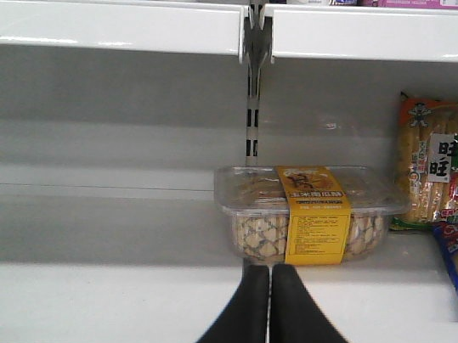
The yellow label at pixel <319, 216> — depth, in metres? About 0.483 metres.
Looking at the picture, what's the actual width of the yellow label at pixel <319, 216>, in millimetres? About 71 millimetres.
